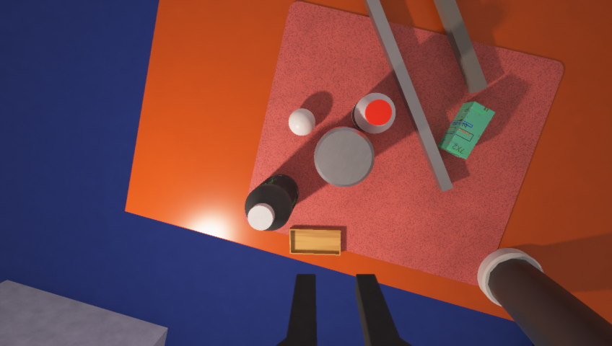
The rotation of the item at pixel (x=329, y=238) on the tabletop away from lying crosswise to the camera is 0°.
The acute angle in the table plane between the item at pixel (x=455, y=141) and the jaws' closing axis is 62°.
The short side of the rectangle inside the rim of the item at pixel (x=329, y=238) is 38 mm.
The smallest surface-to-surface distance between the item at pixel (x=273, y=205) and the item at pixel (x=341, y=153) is 52 mm.
